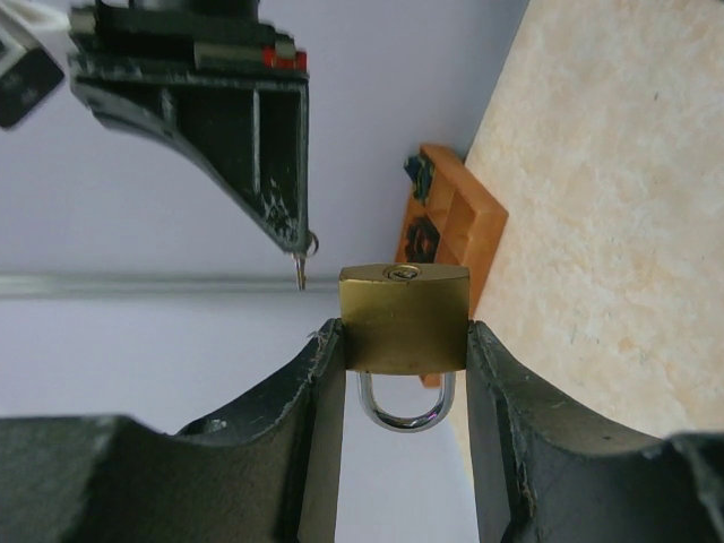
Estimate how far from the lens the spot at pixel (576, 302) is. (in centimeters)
About 53 cm.
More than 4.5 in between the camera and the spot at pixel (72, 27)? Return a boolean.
True
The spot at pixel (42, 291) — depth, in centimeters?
About 92 cm.
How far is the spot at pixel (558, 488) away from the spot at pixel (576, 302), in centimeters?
About 53 cm.
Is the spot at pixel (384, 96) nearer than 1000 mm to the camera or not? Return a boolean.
True
